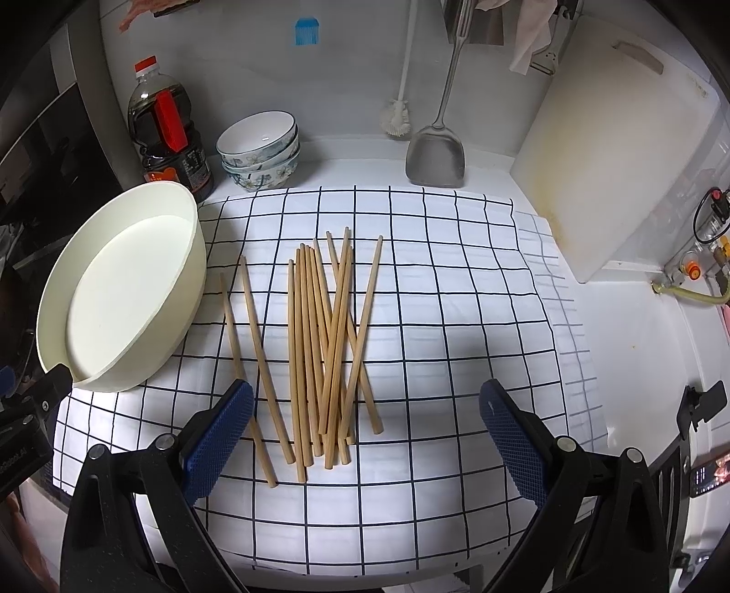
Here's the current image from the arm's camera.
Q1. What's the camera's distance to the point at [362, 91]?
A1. 33.4 centimetres.

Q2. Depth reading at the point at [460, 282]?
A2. 32.0 centimetres.

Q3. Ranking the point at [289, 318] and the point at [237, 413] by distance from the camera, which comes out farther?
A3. The point at [289, 318].

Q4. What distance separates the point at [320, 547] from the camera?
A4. 17.6 centimetres.

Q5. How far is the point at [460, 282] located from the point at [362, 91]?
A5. 32.5 centimetres.

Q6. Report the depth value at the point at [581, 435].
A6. 23.2 centimetres.

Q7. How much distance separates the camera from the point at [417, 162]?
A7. 36.2 centimetres.

